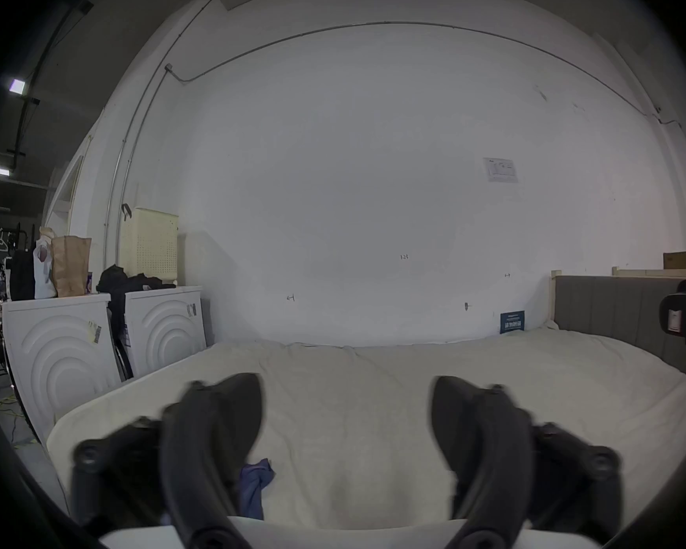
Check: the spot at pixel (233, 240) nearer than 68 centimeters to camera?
No
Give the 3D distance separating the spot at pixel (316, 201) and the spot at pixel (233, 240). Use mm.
Approximately 599 millimeters
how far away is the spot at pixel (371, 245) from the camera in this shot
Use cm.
Approximately 118.4 centimeters
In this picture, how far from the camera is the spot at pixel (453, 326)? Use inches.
Approximately 43.5 inches
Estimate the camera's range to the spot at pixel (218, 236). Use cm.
Approximately 135.7 centimeters
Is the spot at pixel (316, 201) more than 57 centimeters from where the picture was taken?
Yes
